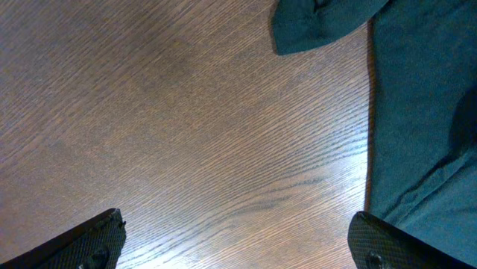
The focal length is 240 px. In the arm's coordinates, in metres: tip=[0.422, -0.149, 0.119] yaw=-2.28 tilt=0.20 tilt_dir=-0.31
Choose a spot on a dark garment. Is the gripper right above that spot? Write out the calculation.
Dark garment: at (425, 33)
Spot straight below the gripper: (248, 139)
Error right in the picture ≈ 0.133 m
Error up in the picture ≈ 0.086 m
Picture right, in the arm's axes = (cos(yaw), sin(yaw)) = (cos(-2.28), sin(-2.28)) = (-0.651, -0.759)
Picture up, in the arm's axes = (-sin(yaw), cos(yaw)) = (0.759, -0.651)
Move = error right * picture right + error up * picture up = 0.133 * (-0.651, -0.759) + 0.086 * (0.759, -0.651) = (-0.021, -0.157) m
Target = tip + move = (0.422, -0.149) + (-0.021, -0.157) = (0.401, -0.306) m
Length of the move = sqrt((-0.021)^2 + (-0.157)^2) = 0.158 m
Lined up (within 0.02 m)? 0.158 >= 0.02, so no
